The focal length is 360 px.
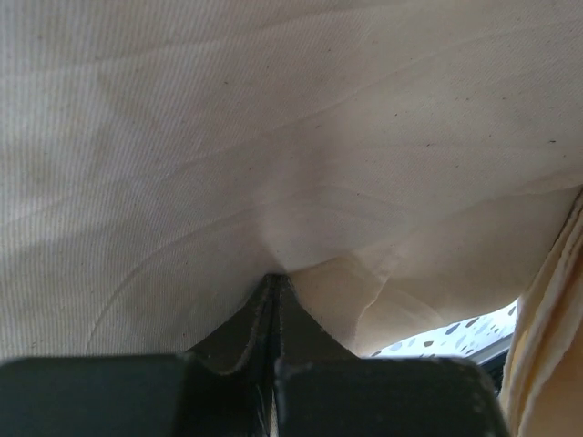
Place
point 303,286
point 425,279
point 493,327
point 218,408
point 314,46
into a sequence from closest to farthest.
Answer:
point 218,408 < point 314,46 < point 303,286 < point 425,279 < point 493,327

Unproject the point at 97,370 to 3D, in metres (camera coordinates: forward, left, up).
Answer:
(0.033, 0.019, -0.014)

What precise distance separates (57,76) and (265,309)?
0.079 meters

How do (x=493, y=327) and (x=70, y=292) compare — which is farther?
(x=493, y=327)

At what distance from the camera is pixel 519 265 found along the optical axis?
0.192 metres

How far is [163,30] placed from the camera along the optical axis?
0.088 meters

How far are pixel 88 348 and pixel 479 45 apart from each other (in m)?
0.184

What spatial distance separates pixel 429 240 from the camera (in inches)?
7.21

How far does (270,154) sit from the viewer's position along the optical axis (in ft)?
0.406

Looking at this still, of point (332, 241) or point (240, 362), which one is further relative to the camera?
point (332, 241)

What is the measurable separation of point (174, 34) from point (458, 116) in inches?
4.44

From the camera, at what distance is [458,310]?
190 millimetres

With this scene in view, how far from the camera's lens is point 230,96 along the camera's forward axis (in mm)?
104

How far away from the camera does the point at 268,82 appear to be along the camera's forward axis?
0.107m

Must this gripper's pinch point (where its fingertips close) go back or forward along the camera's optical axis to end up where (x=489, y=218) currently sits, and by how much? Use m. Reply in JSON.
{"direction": "forward", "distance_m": 0.039}

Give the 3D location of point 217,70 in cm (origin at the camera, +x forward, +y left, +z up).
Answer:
(9.8, 2.2, 4.2)

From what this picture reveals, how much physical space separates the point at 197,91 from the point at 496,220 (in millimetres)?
165

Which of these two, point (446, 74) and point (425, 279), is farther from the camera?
point (425, 279)

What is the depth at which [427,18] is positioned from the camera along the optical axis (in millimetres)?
119

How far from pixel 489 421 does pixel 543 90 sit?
0.170 metres

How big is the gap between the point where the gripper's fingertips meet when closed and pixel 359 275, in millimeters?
44

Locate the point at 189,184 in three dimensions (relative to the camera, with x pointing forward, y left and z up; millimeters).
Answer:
(114, 35, 12)

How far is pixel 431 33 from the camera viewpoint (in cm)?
12.4

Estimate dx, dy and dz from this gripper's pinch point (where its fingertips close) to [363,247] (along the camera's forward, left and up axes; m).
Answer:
(0.016, -0.039, 0.013)

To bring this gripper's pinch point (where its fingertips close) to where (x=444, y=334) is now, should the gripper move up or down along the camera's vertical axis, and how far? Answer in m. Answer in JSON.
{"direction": "down", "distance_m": 0.084}

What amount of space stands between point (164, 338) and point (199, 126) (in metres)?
0.085

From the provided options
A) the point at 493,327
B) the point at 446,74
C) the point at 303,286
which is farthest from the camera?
the point at 493,327
